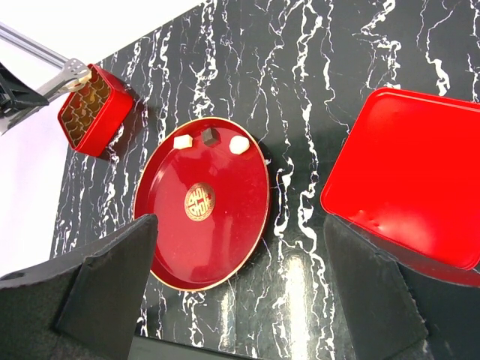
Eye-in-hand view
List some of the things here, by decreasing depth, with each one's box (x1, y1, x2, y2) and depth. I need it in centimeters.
1. red box: [58, 64, 134, 157], 74.5 cm
2. white block: [173, 134, 193, 149], 56.2 cm
3. dark brown block: [202, 128, 220, 146], 52.8 cm
4. round red tray: [134, 118, 270, 291], 51.3 cm
5. white block: [230, 136, 250, 154], 48.5 cm
6. red rectangular tray: [321, 88, 480, 269], 36.2 cm

